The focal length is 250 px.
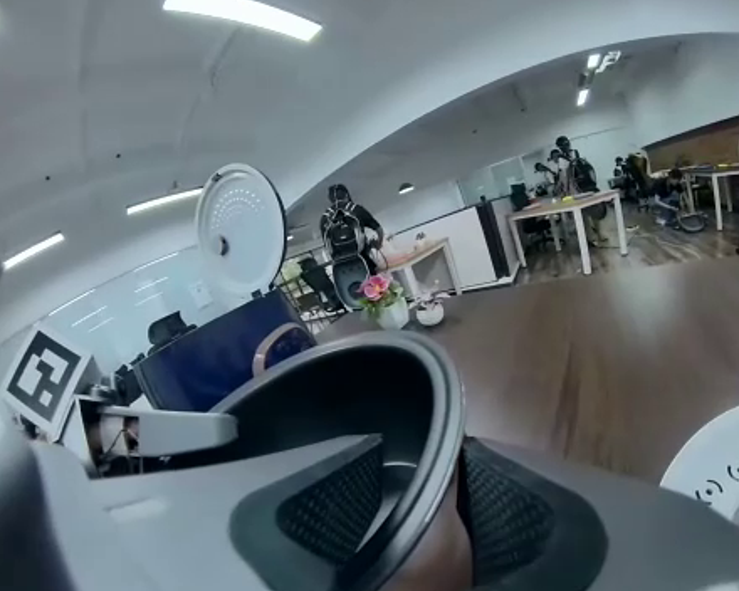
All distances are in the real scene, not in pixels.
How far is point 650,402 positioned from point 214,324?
0.483 meters

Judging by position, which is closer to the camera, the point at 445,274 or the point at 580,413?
the point at 580,413

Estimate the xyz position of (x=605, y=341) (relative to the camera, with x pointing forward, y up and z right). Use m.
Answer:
(0.236, -0.057, 0.300)

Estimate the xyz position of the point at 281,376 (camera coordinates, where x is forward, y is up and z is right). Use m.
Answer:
(0.198, -0.064, -0.072)

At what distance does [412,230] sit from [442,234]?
36.8 centimetres

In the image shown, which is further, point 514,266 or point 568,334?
point 514,266

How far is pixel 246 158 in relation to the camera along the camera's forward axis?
441.7cm

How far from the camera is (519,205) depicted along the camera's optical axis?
10.790 feet

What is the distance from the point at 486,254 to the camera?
256.1cm

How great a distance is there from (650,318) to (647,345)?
0.232 ft

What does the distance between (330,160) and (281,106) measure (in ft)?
4.216

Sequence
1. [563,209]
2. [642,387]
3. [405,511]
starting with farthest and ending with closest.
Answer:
[563,209] > [642,387] > [405,511]

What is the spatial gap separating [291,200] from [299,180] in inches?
16.83

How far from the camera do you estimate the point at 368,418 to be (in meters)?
0.171

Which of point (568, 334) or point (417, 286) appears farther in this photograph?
point (417, 286)

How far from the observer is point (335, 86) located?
286.0 cm

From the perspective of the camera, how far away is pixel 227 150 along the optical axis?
13.595ft

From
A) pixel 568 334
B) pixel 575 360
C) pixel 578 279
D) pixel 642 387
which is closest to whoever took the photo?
pixel 642 387

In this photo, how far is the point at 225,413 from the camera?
178 millimetres

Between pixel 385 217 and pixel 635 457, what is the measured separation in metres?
6.382

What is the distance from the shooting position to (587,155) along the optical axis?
352.6cm

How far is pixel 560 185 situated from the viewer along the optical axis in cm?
264.6

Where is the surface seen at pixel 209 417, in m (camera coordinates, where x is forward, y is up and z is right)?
(0.160, -0.082, -0.116)
